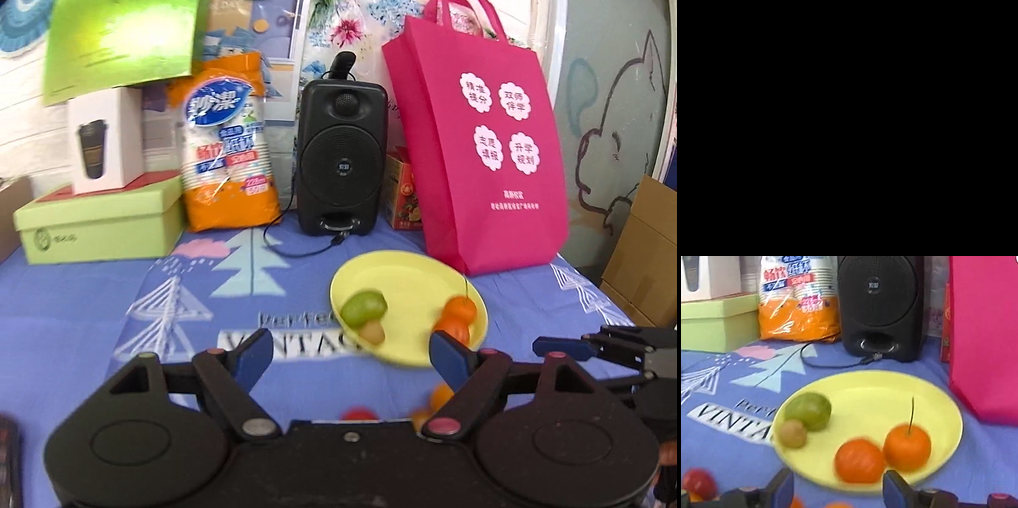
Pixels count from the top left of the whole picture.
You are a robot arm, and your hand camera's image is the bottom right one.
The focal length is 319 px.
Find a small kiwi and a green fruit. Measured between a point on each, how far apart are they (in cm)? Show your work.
Small kiwi: pixel (792, 433), depth ≈ 29.3 cm
Green fruit: pixel (810, 410), depth ≈ 30.6 cm
Gap in the image plane ≈ 2.6 cm
Depth gap = 30.6 - 29.3 = 1.3 cm
Total distance = sqrt(gap in the image plane^2 + depth gap^2) = sqrt(2.6^2 + 1.3^2) = 2.9 cm
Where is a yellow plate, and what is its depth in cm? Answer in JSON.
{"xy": [919, 398], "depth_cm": 35.1}
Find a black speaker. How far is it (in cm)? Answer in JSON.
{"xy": [878, 282], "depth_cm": 41.5}
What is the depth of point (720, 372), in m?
0.477
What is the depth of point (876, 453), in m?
0.246
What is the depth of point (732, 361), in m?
0.505
